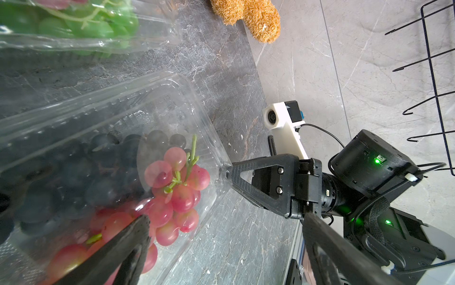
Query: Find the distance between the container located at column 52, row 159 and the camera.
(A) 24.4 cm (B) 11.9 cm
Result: (B) 11.9 cm
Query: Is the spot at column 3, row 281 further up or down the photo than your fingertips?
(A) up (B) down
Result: (B) down
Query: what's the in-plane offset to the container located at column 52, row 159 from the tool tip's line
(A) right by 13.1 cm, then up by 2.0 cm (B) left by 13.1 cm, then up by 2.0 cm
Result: (B) left by 13.1 cm, then up by 2.0 cm
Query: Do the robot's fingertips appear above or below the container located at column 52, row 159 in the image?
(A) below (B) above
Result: (A) below
